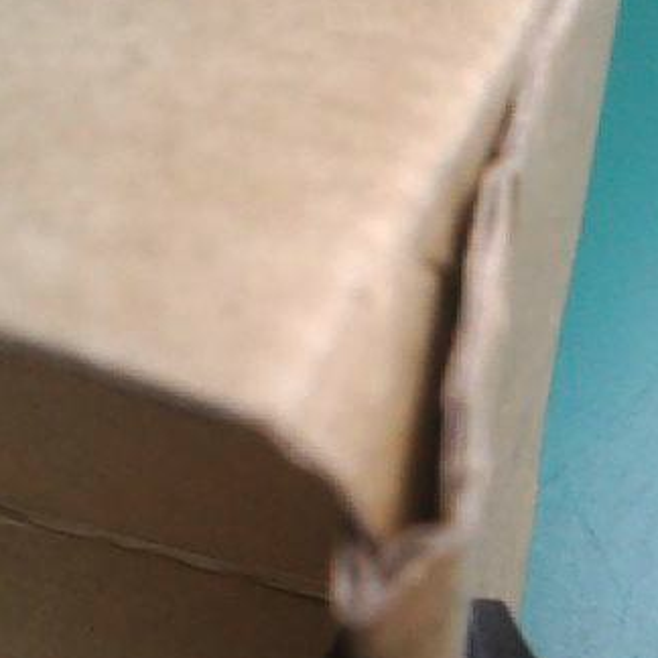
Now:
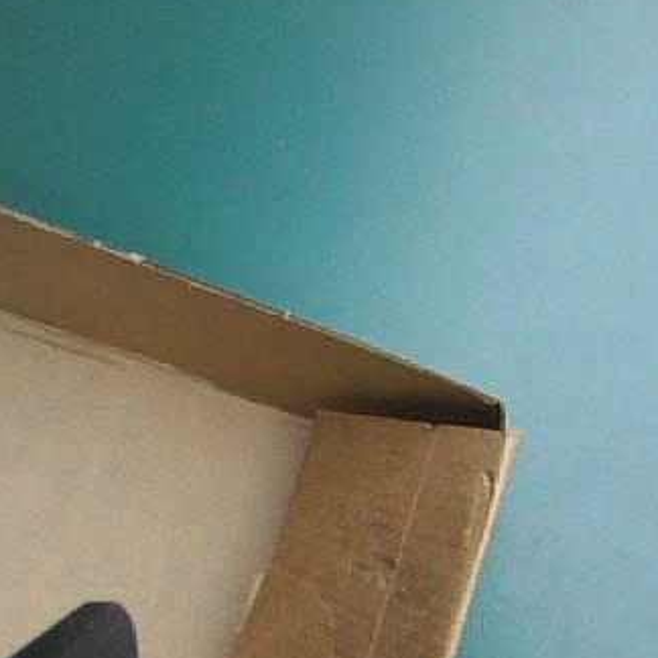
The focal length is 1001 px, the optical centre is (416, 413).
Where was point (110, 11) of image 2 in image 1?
out of view
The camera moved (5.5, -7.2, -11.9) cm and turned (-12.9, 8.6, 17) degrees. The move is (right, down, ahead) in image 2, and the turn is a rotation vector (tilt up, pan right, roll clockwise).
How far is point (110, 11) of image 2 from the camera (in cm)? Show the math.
Same point in image 1: out of view, so can't triangulate
Estimated depth: about 41.8 cm
